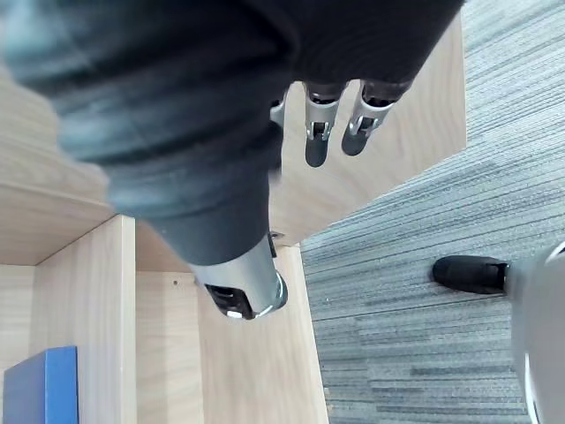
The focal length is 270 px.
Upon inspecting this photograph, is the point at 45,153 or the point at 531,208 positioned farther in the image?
the point at 531,208

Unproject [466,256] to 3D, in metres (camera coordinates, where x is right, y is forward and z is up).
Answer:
(0.374, 0.516, -0.069)

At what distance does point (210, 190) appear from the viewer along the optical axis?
0.07 meters

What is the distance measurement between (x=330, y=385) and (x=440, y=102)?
612 mm

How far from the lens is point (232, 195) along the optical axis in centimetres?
7.7

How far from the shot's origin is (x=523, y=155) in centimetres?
49.5

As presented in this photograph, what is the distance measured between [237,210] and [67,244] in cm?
49.0

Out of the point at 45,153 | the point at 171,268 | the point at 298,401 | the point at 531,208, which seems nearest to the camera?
the point at 45,153

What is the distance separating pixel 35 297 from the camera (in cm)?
48.5

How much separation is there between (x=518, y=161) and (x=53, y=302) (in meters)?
0.87

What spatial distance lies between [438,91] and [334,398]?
2.105 ft

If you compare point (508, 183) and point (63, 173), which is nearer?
point (63, 173)

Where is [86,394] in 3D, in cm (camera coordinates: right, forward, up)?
(-24.0, 33.4, -22.1)

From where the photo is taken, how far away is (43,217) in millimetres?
354

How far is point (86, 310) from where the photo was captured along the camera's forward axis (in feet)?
1.21

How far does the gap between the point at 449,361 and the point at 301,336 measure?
296 millimetres

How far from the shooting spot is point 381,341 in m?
0.58

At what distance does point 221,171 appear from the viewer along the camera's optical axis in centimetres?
7.0

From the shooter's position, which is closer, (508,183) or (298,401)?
(508,183)

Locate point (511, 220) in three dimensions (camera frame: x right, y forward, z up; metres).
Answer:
(0.436, 0.485, 0.001)

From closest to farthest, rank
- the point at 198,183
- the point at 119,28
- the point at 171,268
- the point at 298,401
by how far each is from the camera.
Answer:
the point at 119,28, the point at 198,183, the point at 298,401, the point at 171,268

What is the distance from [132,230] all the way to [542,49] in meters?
0.82

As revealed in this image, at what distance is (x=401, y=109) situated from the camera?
0.35 m
